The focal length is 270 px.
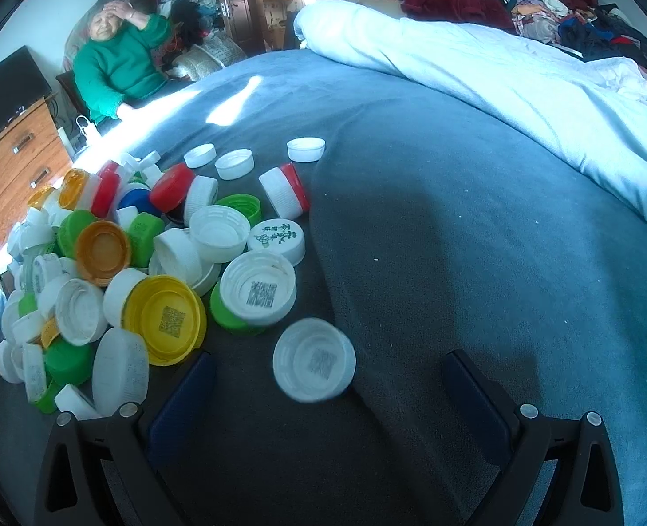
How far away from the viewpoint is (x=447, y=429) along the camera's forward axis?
7.7 cm

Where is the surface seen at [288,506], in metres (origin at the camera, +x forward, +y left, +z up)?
(0.063, 0.012, -0.081)

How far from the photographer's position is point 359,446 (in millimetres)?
76

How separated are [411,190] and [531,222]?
0.295 ft

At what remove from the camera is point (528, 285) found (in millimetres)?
114

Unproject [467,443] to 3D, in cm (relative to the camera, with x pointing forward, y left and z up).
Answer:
(7.2, -5.2, -6.4)

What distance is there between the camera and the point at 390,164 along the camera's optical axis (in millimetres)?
194

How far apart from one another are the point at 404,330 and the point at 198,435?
0.093 metres

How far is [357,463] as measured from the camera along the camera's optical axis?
7.2cm

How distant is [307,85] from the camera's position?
402 millimetres

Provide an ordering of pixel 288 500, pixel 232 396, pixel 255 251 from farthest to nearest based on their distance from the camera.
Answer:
1. pixel 255 251
2. pixel 232 396
3. pixel 288 500

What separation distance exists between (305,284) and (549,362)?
0.401 ft

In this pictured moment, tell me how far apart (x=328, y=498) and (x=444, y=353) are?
7.0cm

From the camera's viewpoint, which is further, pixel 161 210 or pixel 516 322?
pixel 161 210

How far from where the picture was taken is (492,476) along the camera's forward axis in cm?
6.1

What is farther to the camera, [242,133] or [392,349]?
[242,133]

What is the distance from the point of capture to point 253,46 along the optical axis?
173.5 cm

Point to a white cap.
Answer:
(314, 359)
